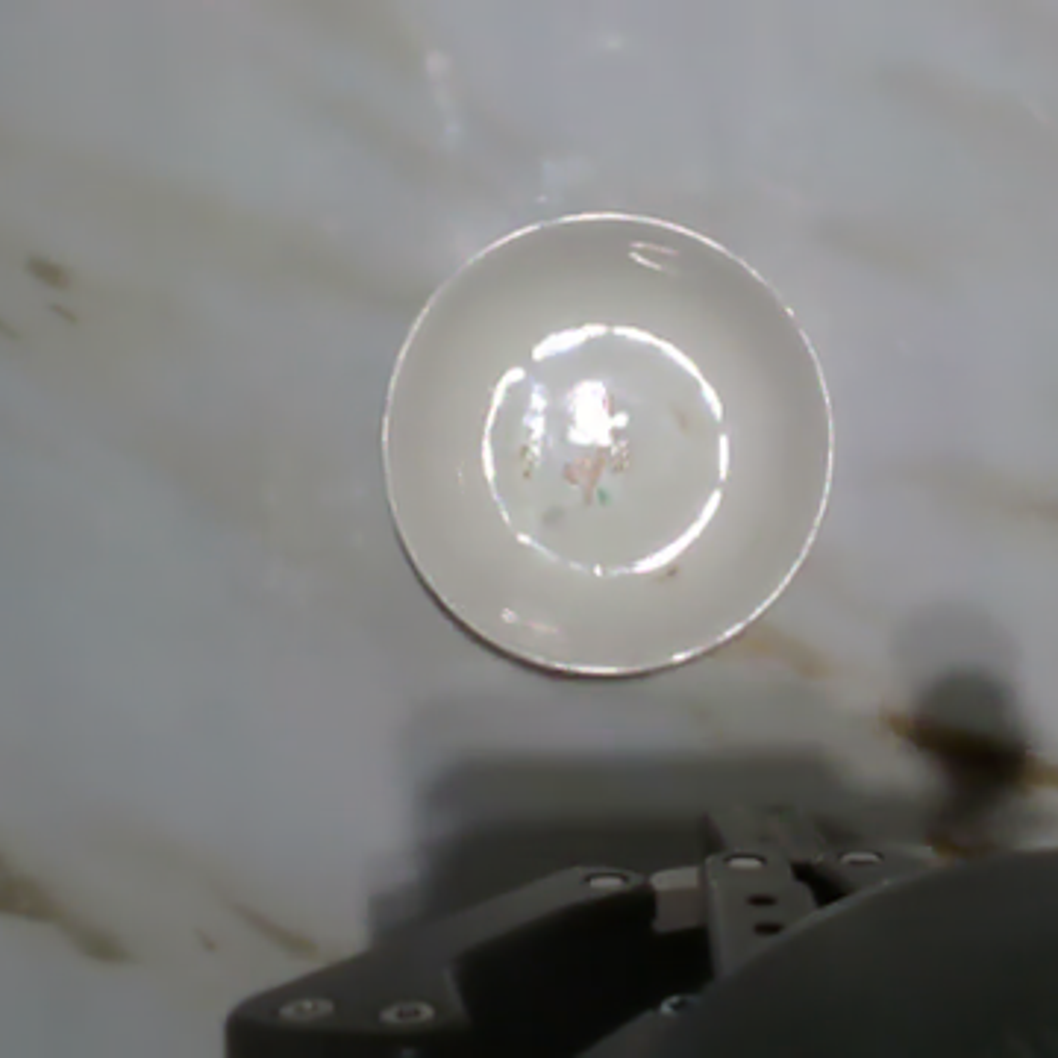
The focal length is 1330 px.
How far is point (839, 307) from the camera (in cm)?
31.7
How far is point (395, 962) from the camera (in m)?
0.117
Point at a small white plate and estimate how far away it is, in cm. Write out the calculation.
Location: (609, 445)
Edge pixels: (606, 216), (606, 674)
Size in the image = 674 - 216 = 458 px
Physical size ≈ 10.5 cm
Depth = focal length * physical size / size in the image = 1330 * 10.5 / 458 = 30.5 cm
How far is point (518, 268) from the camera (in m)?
0.309
